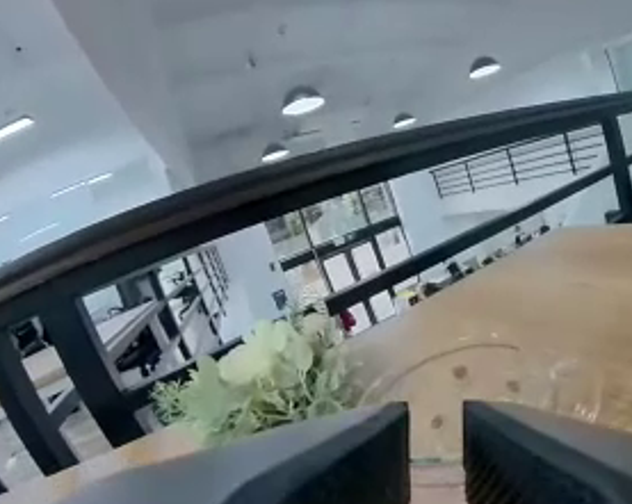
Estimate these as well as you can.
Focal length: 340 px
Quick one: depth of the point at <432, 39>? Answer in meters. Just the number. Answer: 5.57
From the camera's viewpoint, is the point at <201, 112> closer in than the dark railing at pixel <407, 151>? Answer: No
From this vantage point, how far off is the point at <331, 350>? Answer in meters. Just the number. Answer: 0.34
